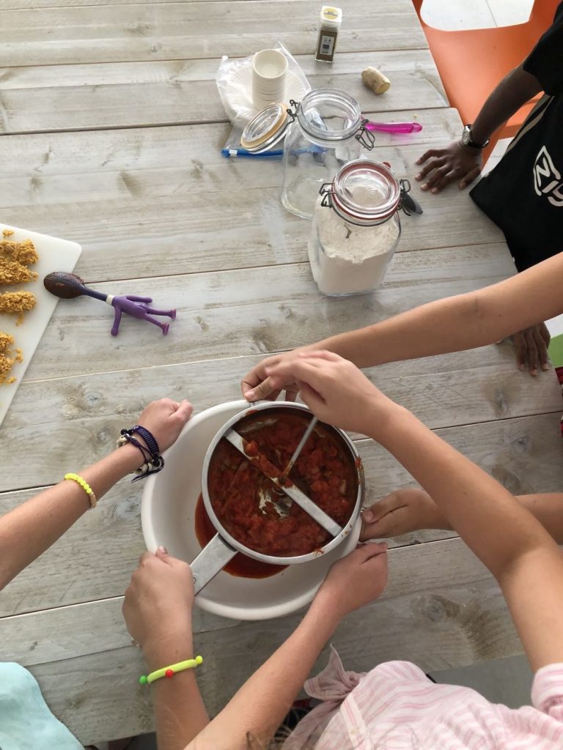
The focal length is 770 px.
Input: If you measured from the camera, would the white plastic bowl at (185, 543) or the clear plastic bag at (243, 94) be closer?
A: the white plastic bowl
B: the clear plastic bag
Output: A
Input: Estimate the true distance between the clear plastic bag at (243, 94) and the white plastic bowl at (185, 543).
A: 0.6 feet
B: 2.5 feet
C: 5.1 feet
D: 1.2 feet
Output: B
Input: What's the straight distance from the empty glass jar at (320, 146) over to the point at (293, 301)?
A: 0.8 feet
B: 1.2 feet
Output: A
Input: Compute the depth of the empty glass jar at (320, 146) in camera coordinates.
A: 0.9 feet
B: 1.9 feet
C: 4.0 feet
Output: C
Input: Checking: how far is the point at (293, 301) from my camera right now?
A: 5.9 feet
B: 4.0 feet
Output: B
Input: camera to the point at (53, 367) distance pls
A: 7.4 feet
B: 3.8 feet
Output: B
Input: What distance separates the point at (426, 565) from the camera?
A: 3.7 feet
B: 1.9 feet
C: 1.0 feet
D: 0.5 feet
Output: A
